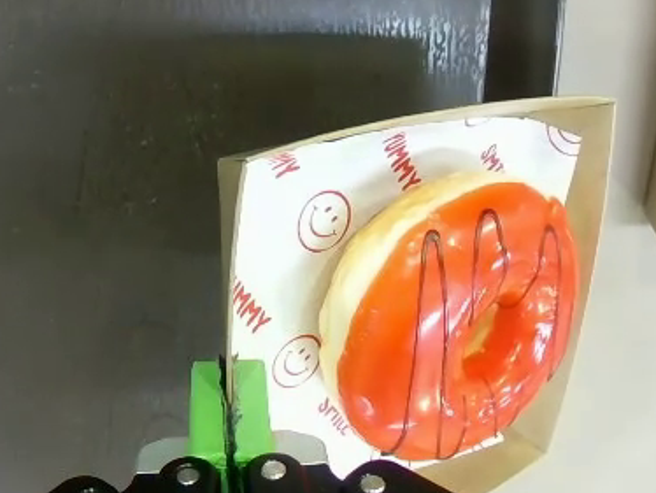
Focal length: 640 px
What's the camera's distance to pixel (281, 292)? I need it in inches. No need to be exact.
6 in
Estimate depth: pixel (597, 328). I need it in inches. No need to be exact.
13 in
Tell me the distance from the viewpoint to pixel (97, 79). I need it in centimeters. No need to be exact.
21 cm
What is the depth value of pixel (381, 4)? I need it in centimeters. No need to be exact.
22 cm
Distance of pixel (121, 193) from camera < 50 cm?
Yep
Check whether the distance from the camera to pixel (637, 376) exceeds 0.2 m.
Yep
